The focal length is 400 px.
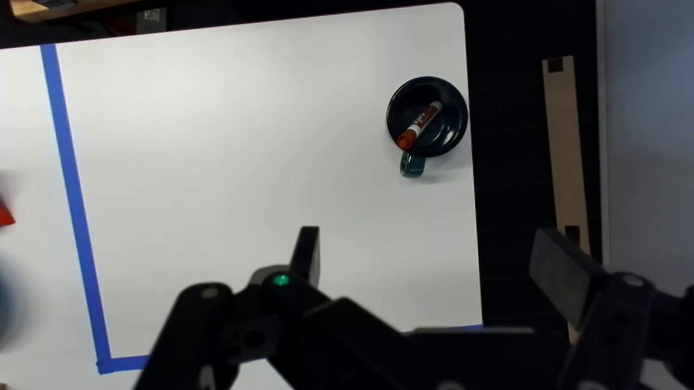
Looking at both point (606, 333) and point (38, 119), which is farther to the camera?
point (38, 119)

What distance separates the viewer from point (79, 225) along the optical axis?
63.1 cm

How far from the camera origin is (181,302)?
10.4 cm

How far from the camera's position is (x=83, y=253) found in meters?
0.638

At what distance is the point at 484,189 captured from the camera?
1378 mm

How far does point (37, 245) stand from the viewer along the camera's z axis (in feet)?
2.092

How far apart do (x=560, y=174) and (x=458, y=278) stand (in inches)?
36.82

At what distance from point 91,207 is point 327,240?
0.374 metres

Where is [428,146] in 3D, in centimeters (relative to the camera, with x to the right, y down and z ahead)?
(11.2, -7.1, 56.2)

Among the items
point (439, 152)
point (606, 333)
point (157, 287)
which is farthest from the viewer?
point (157, 287)

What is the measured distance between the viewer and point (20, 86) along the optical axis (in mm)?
602

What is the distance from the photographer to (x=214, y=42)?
1.933ft

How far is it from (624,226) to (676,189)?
0.828 feet

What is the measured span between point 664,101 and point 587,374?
1.280 metres

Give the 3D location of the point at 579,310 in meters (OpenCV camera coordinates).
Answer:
(0.074, 0.037, 0.128)

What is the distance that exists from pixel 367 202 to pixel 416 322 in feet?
0.694

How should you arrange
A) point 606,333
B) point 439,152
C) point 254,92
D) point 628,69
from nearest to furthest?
point 606,333 < point 439,152 < point 254,92 < point 628,69

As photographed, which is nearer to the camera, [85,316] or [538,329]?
[85,316]

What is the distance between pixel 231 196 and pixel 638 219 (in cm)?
118.5

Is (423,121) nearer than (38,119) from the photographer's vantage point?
Yes

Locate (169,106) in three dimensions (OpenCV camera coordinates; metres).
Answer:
(-0.271, -0.136, 0.603)

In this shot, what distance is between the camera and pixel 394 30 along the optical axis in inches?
22.85

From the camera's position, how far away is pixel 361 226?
2.053 feet
